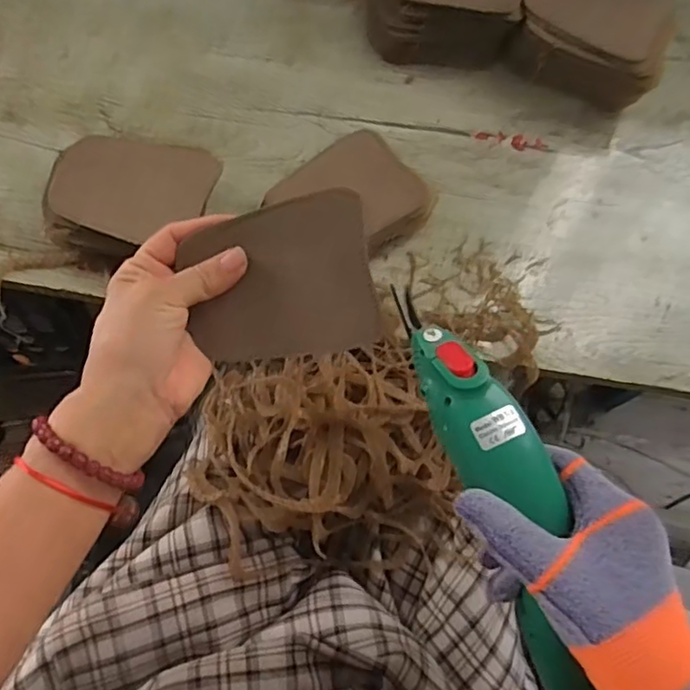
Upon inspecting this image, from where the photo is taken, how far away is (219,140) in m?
0.54

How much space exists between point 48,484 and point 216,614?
163 mm

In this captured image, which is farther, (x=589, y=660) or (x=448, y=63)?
(x=448, y=63)

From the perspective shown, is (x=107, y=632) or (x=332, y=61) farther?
(x=332, y=61)

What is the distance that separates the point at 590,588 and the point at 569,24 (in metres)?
0.49

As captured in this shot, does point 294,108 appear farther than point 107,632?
Yes

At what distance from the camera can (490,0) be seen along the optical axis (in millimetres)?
557

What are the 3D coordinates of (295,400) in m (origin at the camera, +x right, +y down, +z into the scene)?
(-0.034, 0.038, 0.416)

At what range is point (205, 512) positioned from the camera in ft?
1.39

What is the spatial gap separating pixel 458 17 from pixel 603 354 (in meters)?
0.32

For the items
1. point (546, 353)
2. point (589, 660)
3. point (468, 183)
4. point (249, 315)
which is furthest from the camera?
point (468, 183)

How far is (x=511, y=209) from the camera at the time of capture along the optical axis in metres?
0.54

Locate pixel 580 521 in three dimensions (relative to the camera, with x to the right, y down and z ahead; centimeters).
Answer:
(11.2, 8.5, 29.7)

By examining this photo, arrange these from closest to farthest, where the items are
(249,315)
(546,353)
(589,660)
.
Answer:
(589,660)
(249,315)
(546,353)

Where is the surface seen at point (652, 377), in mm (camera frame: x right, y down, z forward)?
(240, 26, 488)

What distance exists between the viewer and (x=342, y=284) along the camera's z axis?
34.2cm

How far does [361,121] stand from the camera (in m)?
0.57

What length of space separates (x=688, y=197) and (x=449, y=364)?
15.00 inches

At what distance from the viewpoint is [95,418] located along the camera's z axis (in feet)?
1.01

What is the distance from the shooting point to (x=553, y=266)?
0.52 meters

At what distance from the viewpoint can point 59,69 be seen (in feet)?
1.84

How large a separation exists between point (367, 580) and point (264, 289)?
0.795ft

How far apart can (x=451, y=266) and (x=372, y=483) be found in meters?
0.20
